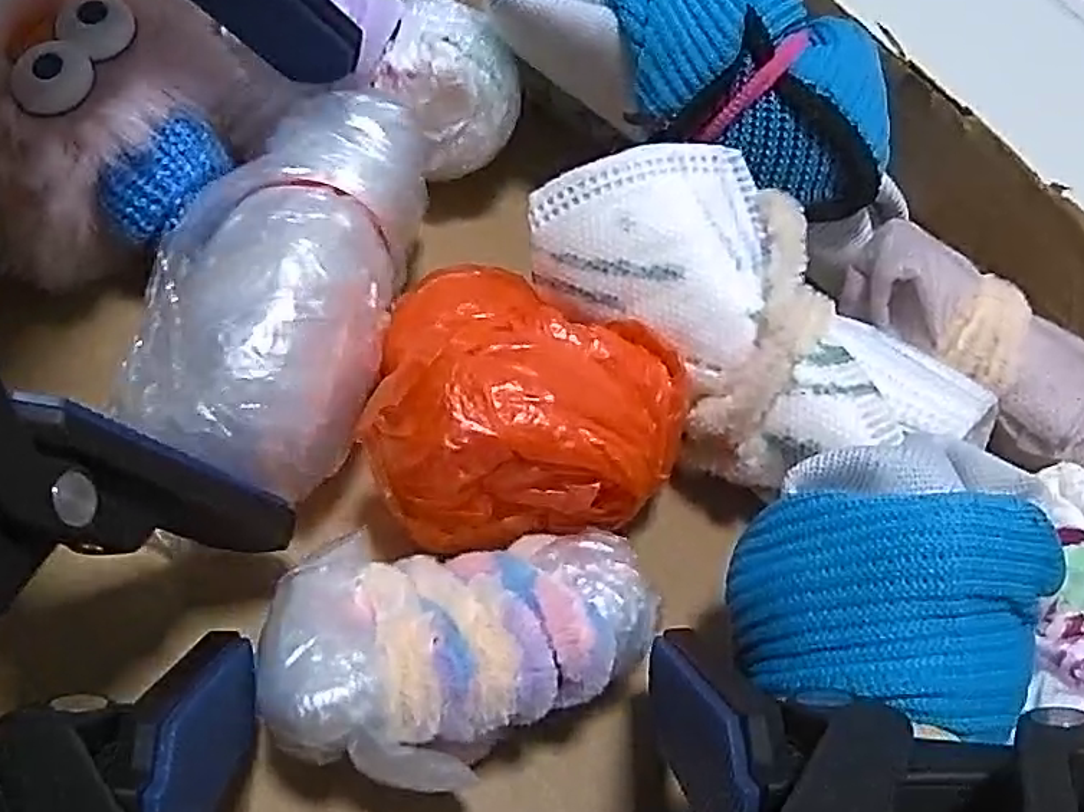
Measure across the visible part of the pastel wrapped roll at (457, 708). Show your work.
Actual size ≈ 3.3 cm
Edge pixels: (457, 556), (457, 794)
Size in pixels = 794 − 556 = 238 px
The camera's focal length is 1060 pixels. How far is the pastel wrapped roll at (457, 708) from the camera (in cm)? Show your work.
Distance = focal length × actual size / size in pixels = 1060 × 3.3 / 238 = 14.7 cm
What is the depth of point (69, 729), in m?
0.086
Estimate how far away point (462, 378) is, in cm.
14.9
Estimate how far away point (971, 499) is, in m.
0.123
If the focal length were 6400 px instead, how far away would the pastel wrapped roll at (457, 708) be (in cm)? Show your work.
Distance = focal length × actual size / size in pixels = 6400 × 3.3 / 238 = 88.7 cm
